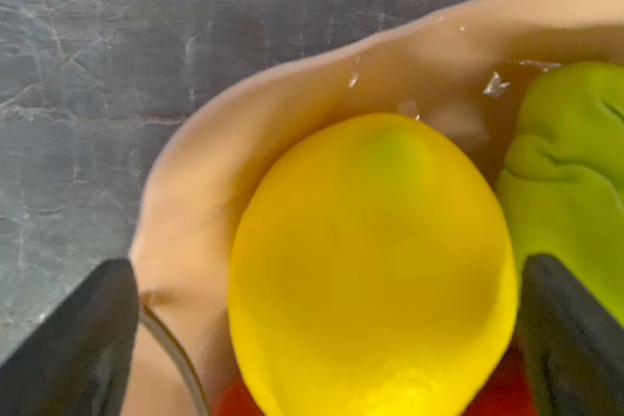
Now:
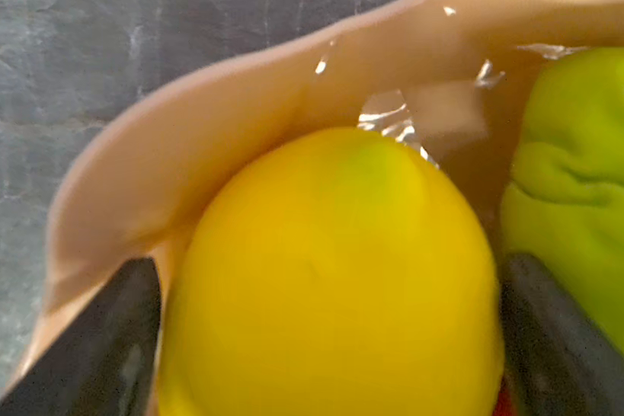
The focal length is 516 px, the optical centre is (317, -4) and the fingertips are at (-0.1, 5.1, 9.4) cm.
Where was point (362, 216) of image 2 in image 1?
[381, 188]
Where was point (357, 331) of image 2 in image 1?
[385, 277]
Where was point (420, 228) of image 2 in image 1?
[429, 197]
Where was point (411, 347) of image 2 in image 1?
[420, 291]
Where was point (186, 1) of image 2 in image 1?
[233, 16]
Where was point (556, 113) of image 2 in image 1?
[541, 111]
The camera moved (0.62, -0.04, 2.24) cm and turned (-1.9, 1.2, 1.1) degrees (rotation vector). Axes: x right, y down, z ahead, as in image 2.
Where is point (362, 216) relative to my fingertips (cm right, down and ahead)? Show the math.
Same point in image 1: (381, 188)
Lens distortion: small
Without the rotation = (381, 188) rotated by (1.9, -1.2, -1.1) degrees = (373, 167)
Disparity in y = 167 - 216 = -49 px
Pixels from centre = 167 - (-4) = 171 px
Depth = (focal length × move down - pixels from centre × move ahead) / disparity = (516 × (-0.04) - 171 × 2.24) / (-49) = (-20.64 - 383.04) / (-49) = -403.68 / (-49) = 8.2 cm
Right of the camera ≈ 0.7 cm
Down from the camera ≈ 3.3 cm
Offset = (right, down, depth) - fingertips = (0.7, 3.3, 8.2) - (-0.1, 5.1, 9.4) = (0.8, -1.8, -1.2) cm
Would the fingertips close on that exact spot? no
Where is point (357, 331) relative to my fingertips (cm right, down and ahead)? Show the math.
Same point in image 1: (385, 277)
Lens distortion: small
Without the rotation = (385, 277) rotated by (1.9, -1.2, -1.1) degrees = (378, 253)
Disparity in y = 253 - 331 = -78 px
Pixels from centre = 253 - (-4) = 257 px
Depth = (focal length × move down - pixels from centre × move ahead) / disparity = (516 × (-0.04) - 257 × 2.24) / (-78) = (-20.64 - 575.68) / (-78) = -596.32 / (-78) = 7.6 cm
Right of the camera ≈ 0.6 cm
Down from the camera ≈ 4.6 cm
Offset = (right, down, depth) - fingertips = (0.6, 4.6, 7.6) - (-0.1, 5.1, 9.4) = (0.7, -0.5, -1.8) cm
Would the fingertips close on that exact spot? maybe
